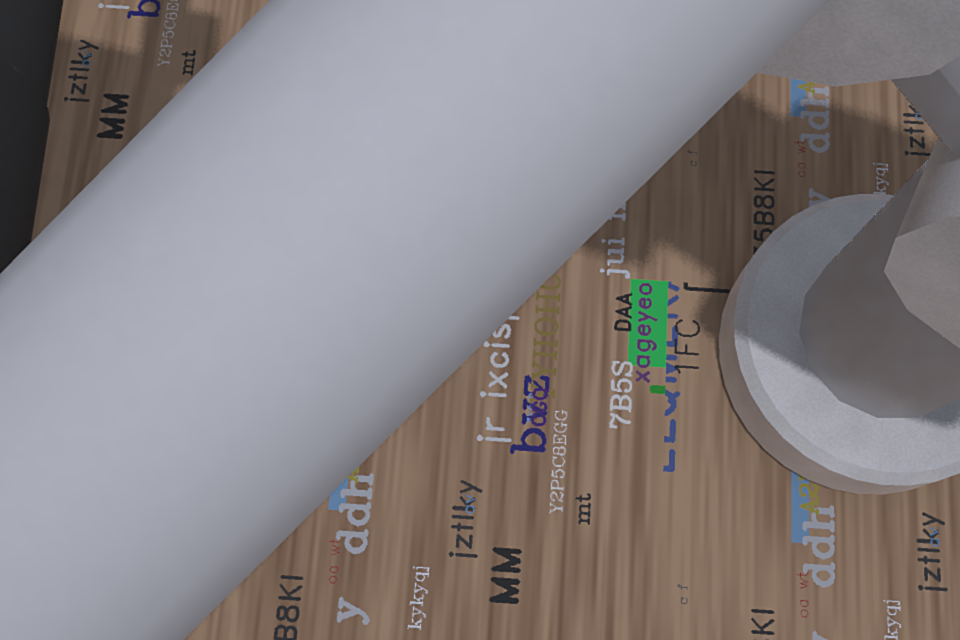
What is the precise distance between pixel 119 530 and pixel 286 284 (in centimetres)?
4.3

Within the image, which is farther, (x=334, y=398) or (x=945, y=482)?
(x=945, y=482)

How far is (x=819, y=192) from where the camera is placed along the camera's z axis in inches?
18.00

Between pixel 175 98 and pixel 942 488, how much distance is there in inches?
13.65

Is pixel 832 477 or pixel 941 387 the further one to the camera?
pixel 832 477

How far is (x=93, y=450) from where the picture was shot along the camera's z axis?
0.159 meters

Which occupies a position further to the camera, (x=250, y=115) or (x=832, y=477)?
(x=832, y=477)

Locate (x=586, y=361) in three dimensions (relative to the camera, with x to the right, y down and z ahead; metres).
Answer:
(0.041, 0.016, 0.439)

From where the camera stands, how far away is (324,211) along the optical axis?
0.157 meters

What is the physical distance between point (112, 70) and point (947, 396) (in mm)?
347

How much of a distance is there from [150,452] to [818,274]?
12.02 inches

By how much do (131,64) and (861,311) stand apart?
0.310 meters

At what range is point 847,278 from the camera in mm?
355

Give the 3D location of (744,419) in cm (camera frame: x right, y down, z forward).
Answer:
(10.0, 3.7, 42.5)

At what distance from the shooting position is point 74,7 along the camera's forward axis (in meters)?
0.479

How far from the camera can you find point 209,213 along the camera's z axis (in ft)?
0.521

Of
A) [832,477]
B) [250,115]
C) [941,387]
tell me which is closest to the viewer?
[250,115]

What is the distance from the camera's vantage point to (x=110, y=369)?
0.159m

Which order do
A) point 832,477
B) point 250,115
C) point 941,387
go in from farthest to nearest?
point 832,477 → point 941,387 → point 250,115

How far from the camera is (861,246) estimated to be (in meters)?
0.346

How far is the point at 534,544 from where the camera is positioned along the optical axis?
16.54 inches

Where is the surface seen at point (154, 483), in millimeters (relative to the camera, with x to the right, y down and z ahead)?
(-47, 23, 161)
